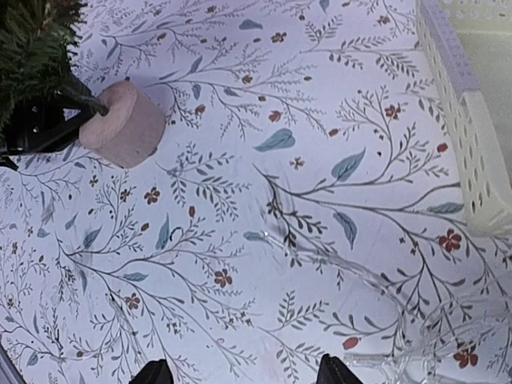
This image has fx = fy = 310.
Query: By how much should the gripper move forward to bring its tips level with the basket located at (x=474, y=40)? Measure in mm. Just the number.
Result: 181
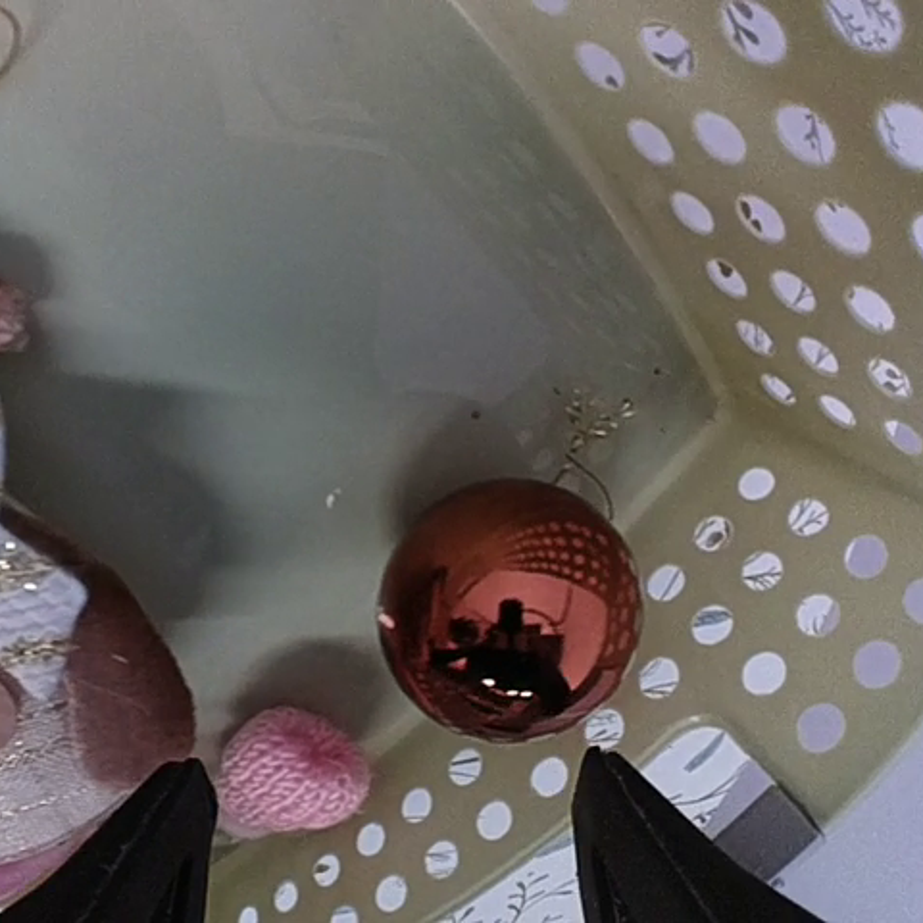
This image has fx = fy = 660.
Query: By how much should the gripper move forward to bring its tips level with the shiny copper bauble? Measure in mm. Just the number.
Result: 18
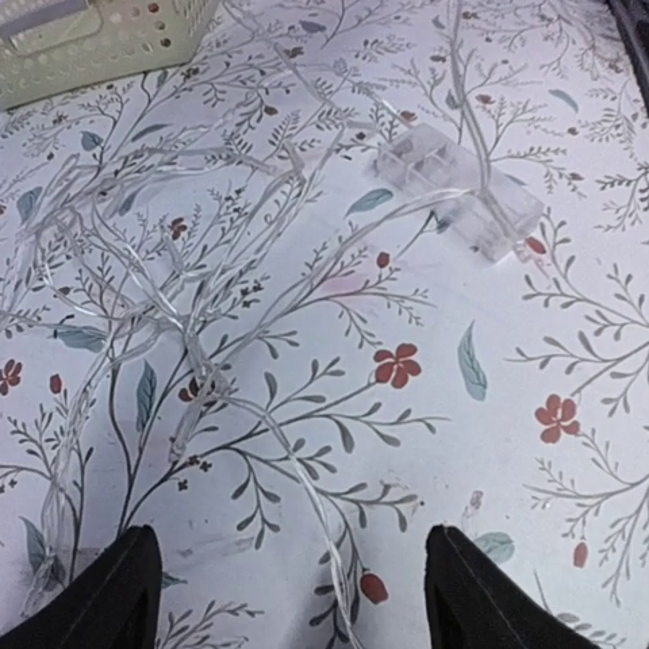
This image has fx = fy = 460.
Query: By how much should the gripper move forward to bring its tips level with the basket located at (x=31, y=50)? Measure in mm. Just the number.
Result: 278
